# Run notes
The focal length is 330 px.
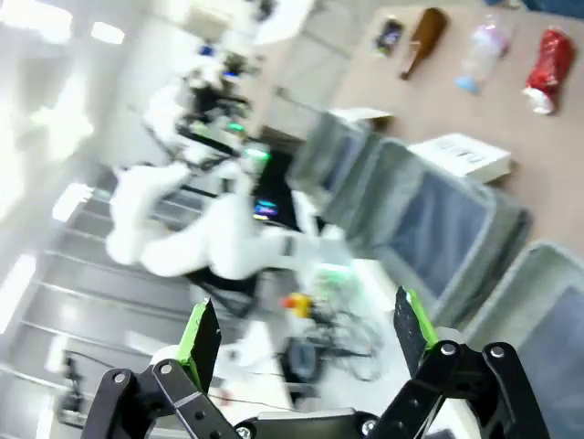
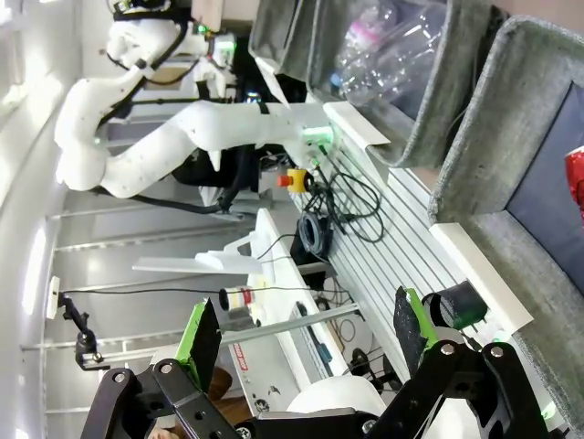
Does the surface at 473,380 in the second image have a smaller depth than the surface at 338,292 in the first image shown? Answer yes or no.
yes
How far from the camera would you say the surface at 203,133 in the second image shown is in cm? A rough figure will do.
72
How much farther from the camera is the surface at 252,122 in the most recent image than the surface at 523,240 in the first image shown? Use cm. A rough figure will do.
39
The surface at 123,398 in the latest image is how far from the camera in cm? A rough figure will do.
9
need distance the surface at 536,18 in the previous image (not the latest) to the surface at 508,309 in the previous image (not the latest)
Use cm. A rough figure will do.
53
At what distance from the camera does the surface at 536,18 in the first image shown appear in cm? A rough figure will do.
39
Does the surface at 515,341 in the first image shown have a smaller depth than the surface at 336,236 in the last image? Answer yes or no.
yes
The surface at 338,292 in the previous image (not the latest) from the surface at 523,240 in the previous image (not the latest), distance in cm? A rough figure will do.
54
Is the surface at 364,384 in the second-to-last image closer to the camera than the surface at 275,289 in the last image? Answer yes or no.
yes
